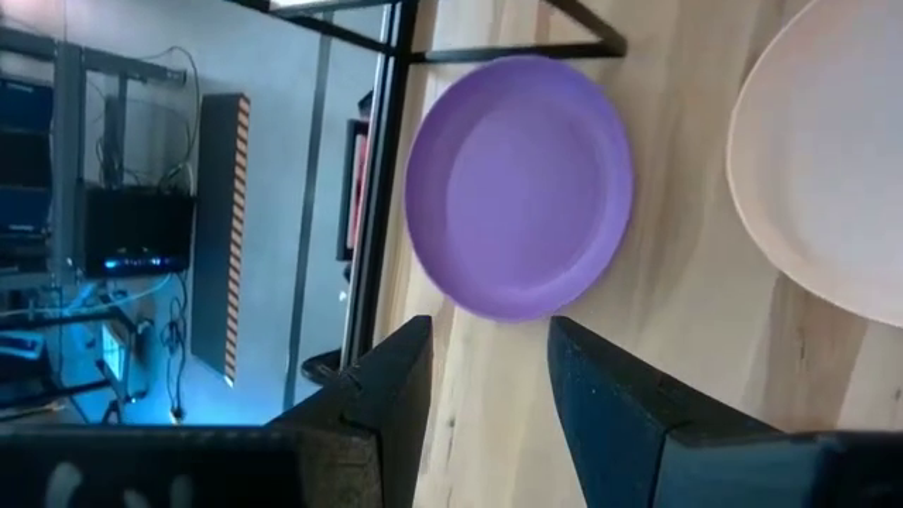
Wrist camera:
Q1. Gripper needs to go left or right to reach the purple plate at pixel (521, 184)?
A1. right

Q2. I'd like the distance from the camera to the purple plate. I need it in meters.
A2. 0.360 m

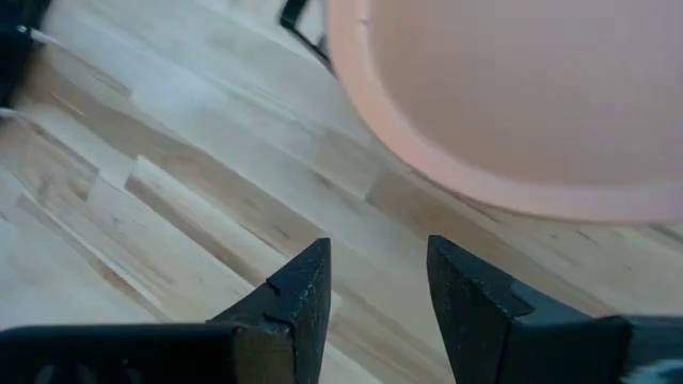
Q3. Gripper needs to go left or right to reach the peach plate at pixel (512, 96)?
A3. right

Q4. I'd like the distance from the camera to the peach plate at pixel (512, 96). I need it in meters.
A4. 0.140 m

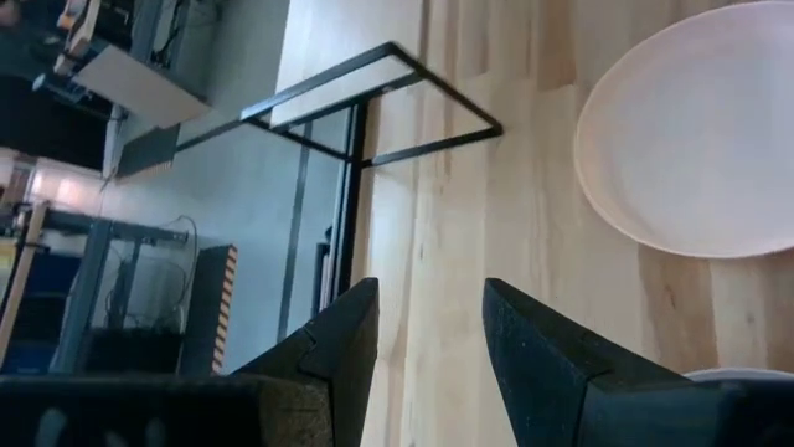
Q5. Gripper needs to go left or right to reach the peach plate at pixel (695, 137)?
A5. right

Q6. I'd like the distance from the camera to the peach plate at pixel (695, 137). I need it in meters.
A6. 0.303 m

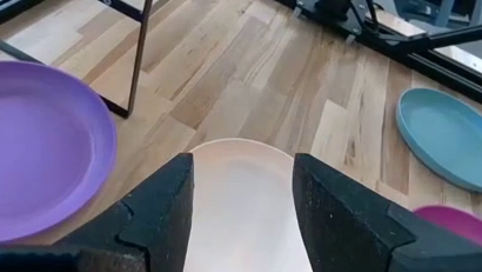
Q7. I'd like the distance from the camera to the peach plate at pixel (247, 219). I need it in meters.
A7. 0.382 m

